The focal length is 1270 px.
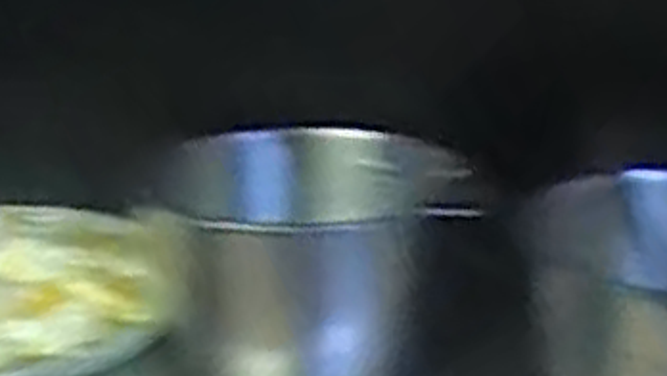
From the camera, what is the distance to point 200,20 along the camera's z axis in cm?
70.6

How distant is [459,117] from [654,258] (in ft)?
1.043

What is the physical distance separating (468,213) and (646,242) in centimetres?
8.5

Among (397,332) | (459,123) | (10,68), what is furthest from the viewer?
(459,123)

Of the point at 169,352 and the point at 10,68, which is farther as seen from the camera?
the point at 10,68

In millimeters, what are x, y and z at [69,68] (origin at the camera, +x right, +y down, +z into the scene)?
(-155, -70, 744)

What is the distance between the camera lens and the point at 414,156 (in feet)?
2.258

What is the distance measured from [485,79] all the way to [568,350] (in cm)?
34.8

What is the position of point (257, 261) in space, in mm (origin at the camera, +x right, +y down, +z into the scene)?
(-37, 36, 615)

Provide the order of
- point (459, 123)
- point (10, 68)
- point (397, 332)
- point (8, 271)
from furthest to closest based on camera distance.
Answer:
point (459, 123) → point (10, 68) → point (8, 271) → point (397, 332)

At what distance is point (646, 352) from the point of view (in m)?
0.527

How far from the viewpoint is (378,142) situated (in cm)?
69.3

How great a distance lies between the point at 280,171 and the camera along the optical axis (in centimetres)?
68.5

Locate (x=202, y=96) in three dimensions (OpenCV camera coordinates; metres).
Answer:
(-0.082, -0.057, 0.797)

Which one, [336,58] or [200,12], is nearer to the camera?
[200,12]

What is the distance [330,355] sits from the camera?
1.989ft

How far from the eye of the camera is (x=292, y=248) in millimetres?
601

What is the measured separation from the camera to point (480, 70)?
2.824 feet

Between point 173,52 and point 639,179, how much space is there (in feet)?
0.916

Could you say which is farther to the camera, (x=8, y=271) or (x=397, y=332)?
(x=8, y=271)

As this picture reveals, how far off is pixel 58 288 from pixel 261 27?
0.623 ft

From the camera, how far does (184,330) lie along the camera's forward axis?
640 millimetres

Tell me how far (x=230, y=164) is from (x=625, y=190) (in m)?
0.215
